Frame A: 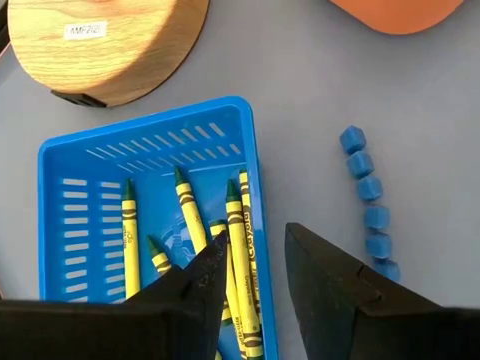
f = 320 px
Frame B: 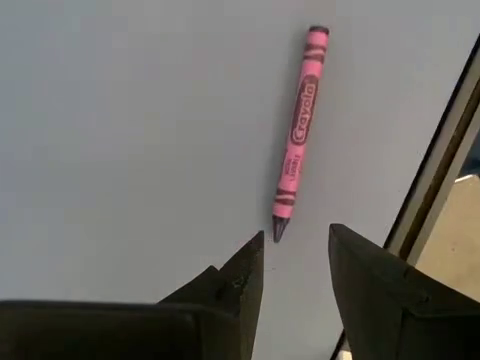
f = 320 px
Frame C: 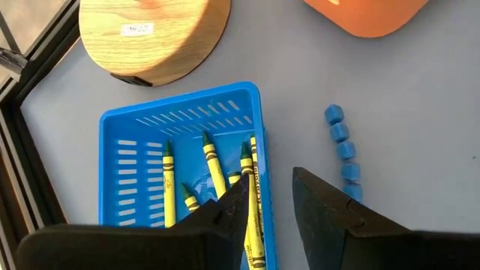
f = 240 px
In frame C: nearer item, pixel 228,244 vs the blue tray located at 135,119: pixel 228,244
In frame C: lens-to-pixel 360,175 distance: 6 inches
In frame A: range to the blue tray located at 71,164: 7 inches
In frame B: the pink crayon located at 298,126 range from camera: 5 inches
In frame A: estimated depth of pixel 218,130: 6 inches
